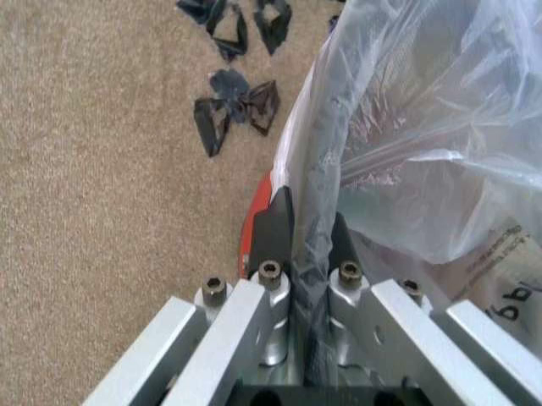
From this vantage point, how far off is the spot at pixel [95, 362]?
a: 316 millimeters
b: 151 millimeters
a: 316 millimeters
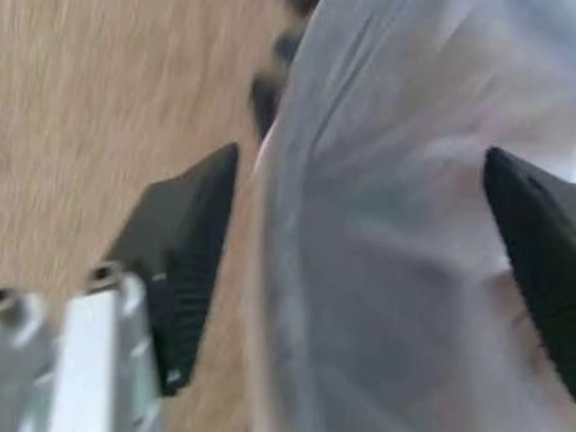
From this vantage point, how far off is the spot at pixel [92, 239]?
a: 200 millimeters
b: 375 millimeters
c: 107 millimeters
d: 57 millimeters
b: 375 millimeters
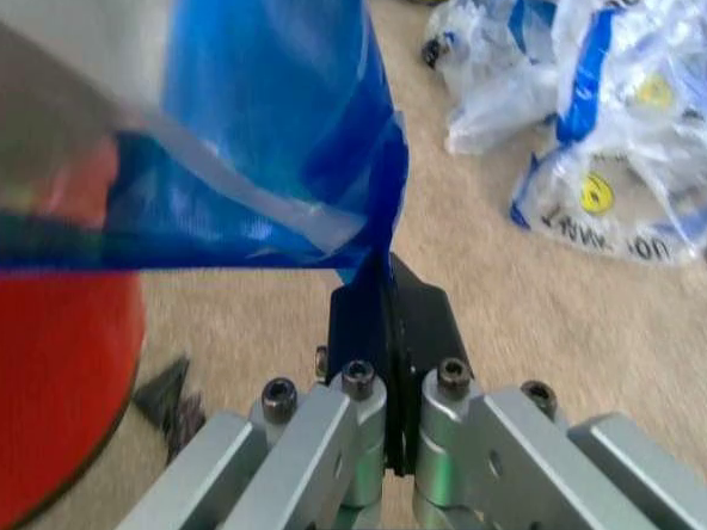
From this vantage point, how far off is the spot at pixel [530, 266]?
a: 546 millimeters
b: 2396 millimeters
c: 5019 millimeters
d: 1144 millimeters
a: 546 millimeters
